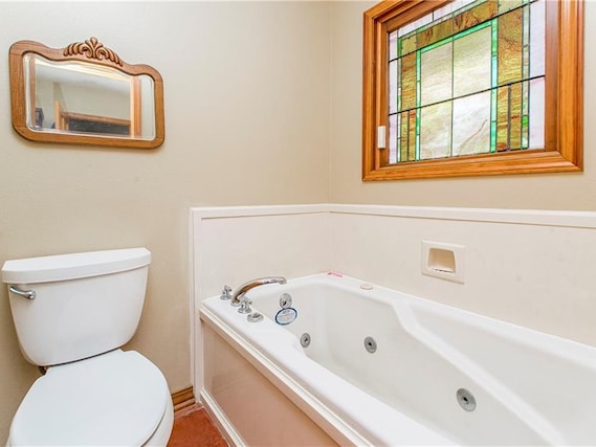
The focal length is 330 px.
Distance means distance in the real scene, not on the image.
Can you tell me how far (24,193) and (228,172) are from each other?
79cm

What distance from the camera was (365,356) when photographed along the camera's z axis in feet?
4.99

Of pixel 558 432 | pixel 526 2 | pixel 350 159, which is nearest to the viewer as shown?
pixel 558 432

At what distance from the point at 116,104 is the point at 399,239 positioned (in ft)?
4.42

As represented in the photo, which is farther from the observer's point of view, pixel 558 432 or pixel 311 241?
pixel 311 241

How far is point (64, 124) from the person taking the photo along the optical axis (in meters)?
1.19

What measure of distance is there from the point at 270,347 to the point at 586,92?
1.28 m

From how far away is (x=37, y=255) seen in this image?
1.16 meters

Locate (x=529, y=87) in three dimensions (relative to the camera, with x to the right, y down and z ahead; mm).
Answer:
(830, -489, 1229)

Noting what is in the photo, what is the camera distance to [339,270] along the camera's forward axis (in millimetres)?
1924

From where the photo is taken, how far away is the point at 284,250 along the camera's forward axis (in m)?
1.79

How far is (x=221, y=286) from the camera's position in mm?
1575

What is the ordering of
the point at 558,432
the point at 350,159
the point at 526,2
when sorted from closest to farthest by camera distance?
the point at 558,432, the point at 526,2, the point at 350,159

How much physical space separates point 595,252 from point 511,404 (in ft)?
1.76

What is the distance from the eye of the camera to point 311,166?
6.21 feet

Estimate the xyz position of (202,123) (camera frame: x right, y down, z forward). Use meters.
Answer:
(-0.44, -0.46, 1.50)

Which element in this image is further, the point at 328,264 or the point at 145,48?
the point at 328,264

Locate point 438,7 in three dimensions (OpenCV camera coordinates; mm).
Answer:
(608, -938, 1472)

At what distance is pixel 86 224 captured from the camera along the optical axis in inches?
49.1

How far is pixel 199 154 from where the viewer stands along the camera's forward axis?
1498 millimetres

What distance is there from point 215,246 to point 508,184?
1.22 m

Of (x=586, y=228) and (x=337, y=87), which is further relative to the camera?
(x=337, y=87)

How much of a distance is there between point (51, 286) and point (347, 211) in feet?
4.47
